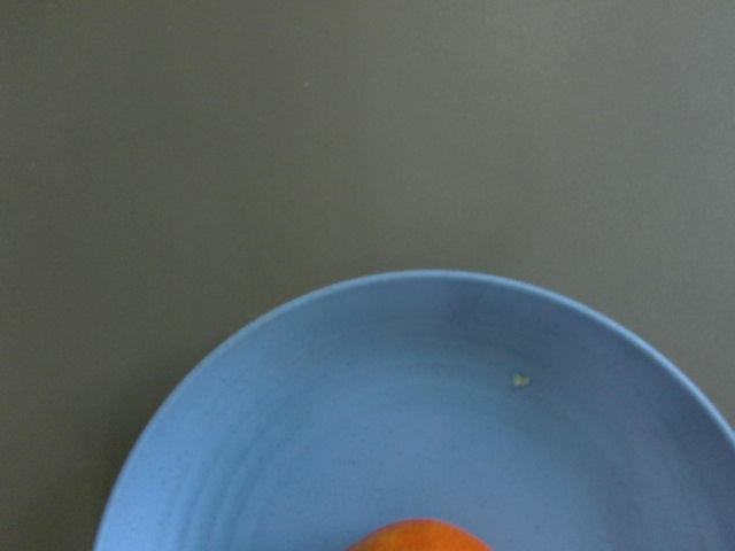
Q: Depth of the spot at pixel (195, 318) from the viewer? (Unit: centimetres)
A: 21.3 centimetres.
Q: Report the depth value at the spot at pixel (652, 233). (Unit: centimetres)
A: 20.4 centimetres.
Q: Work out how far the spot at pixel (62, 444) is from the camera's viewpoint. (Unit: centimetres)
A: 20.9 centimetres.
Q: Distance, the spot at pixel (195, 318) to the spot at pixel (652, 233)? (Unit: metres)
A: 0.182 metres.
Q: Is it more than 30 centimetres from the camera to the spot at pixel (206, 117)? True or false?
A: False.
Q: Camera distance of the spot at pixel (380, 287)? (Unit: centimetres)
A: 17.9 centimetres.
